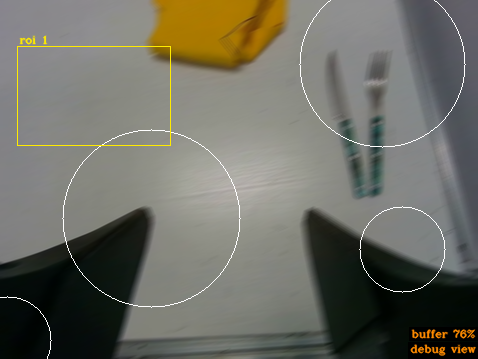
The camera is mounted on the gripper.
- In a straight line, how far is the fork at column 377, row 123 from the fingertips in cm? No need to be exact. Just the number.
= 36
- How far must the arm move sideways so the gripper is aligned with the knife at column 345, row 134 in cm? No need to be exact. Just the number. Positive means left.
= -16
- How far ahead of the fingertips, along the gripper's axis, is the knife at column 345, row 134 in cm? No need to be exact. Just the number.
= 25
